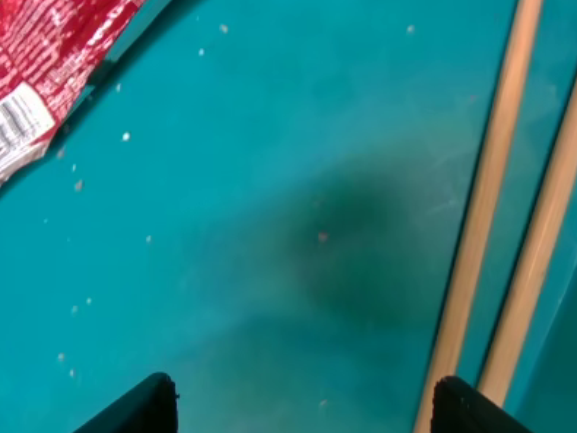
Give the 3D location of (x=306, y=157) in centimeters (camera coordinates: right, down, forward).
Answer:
(0.5, -1.8, 14.2)

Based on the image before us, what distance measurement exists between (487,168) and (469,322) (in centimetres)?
4.4

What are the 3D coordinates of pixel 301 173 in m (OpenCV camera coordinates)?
(0.004, -0.013, 0.142)

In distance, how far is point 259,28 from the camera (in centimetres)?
14.6

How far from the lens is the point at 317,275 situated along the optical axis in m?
0.14

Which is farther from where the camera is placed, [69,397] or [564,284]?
[69,397]

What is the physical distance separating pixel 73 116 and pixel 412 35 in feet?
0.35

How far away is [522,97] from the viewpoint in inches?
5.22

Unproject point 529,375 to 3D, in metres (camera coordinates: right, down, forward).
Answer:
(0.068, 0.044, 0.129)

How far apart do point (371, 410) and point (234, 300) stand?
52mm

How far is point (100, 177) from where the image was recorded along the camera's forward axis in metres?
0.15

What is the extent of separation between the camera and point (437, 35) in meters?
0.14

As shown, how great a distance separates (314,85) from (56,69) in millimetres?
77

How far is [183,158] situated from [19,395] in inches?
3.66

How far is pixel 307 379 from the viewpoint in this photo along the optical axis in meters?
0.14

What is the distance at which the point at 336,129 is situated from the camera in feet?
0.46

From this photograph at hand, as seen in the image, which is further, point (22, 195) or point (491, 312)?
point (22, 195)

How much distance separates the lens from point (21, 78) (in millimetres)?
144

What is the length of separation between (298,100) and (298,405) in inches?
3.59

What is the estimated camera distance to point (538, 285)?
12.8 cm

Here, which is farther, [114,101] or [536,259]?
[114,101]
